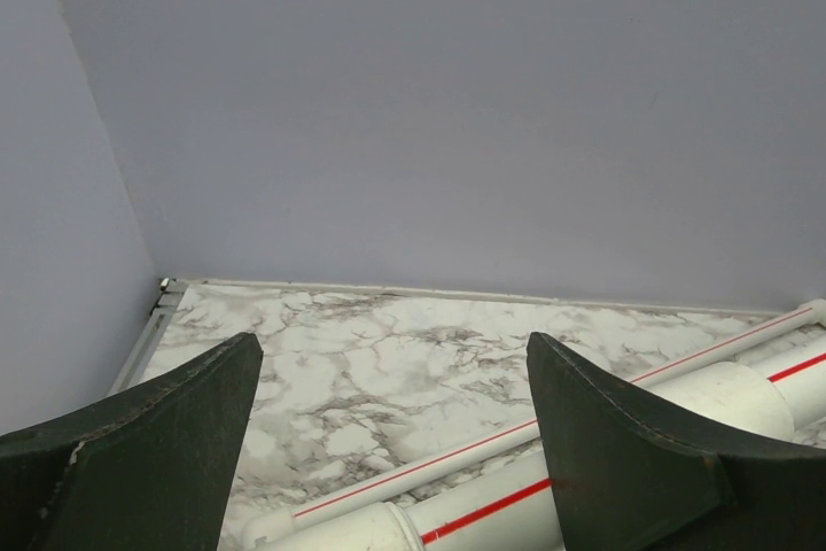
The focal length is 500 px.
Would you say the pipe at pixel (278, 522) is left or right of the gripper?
left
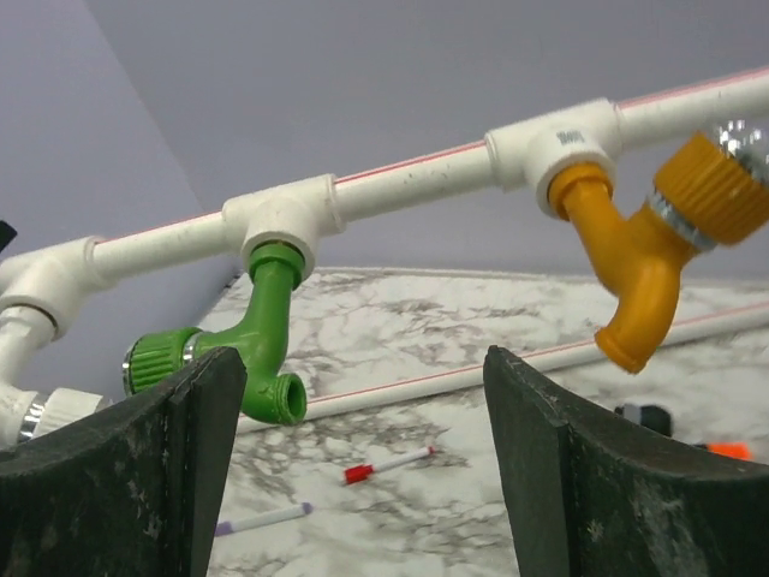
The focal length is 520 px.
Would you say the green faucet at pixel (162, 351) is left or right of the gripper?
left
